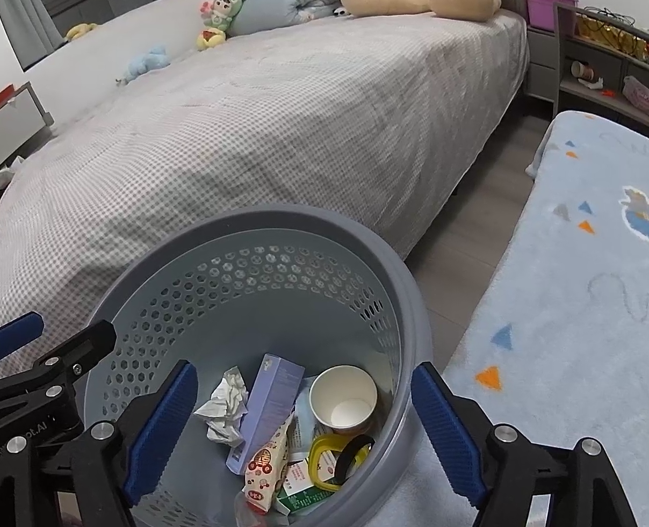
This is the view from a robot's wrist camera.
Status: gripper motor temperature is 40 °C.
Where along the depth axis is the green-white pack near [305, 494], counting from the camera (millimeters)? Roughly is fine. Answer in JSON.
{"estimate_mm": 294}
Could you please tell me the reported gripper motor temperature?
The reported gripper motor temperature is 40 °C.
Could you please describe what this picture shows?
A robot's grippers are held near a grey bin containing assorted rubbish, with beds, soft toys and shelves in the bedroom around it.
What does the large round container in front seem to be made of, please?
It seems to be made of plastic.
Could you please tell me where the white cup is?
Inside the grey bin
What's the 3D distance the green-white pack near [305, 494] to point [312, 143] (millimeters)? Roughly is fine. Answer in JSON.
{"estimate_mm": 405}
Where along the depth axis is point [312, 143], counting from the camera (millimeters)? Roughly is fine. Answer in JSON.
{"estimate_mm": 382}
